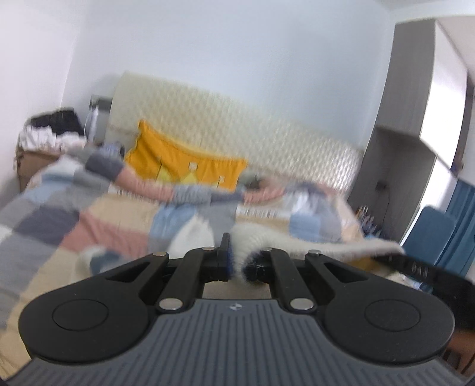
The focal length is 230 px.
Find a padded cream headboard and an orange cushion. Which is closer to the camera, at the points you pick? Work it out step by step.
Padded cream headboard: pixel (237, 125), depth ≈ 130.4 cm
Orange cushion: pixel (184, 166), depth ≈ 112.5 cm
Compare the depths: 112.5 < 130.4
Closer: orange cushion
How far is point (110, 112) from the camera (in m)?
1.14
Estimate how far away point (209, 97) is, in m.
1.23
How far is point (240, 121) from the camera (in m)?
1.30
